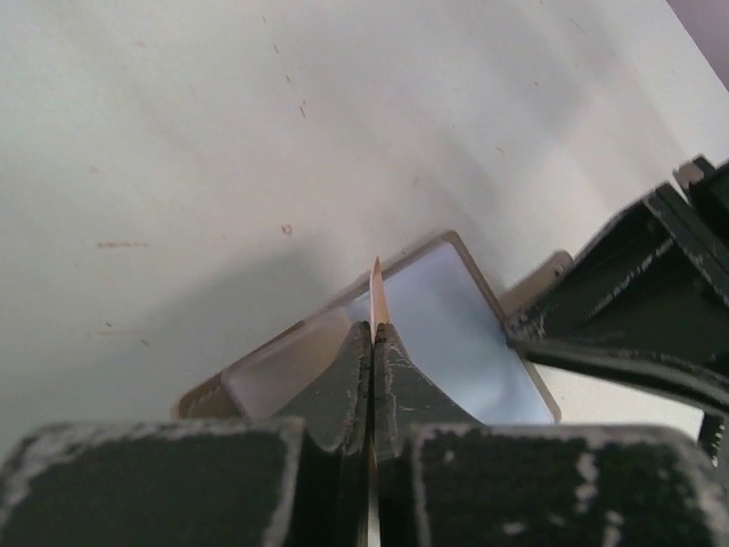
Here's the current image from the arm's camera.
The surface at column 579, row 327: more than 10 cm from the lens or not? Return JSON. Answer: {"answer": true}
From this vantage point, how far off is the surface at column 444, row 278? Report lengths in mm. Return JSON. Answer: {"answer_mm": 221}
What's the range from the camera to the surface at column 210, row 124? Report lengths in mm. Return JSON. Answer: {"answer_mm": 187}
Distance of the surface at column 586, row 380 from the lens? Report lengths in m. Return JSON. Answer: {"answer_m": 0.250}
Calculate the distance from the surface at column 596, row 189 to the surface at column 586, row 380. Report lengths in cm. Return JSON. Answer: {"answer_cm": 13.0}
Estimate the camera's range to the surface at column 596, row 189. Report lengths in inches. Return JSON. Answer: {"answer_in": 12.2}
